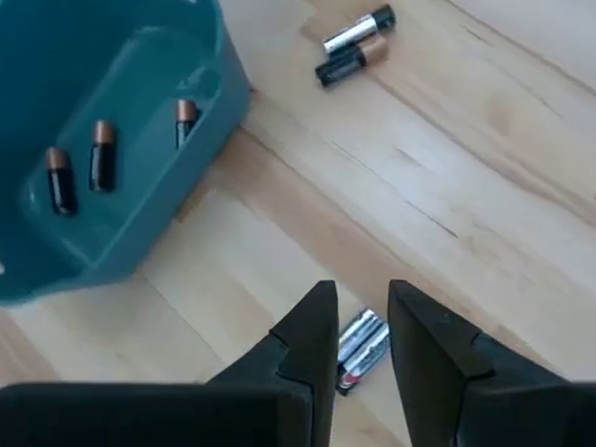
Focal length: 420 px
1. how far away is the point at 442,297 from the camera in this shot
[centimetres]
23.8
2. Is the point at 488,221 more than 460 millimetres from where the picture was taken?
no
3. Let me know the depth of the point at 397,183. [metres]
0.258
